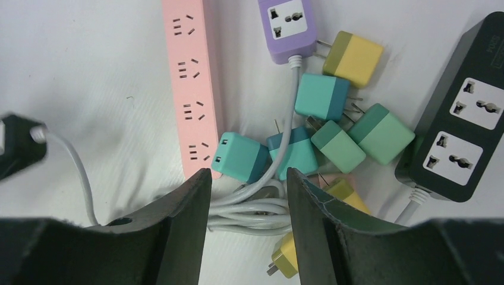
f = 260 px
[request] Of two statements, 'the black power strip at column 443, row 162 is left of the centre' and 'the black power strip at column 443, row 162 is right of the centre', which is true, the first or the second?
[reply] the second
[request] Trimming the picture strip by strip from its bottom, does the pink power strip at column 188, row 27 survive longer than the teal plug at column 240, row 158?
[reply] yes
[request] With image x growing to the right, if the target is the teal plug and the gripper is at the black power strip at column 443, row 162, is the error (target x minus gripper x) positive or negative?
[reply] negative
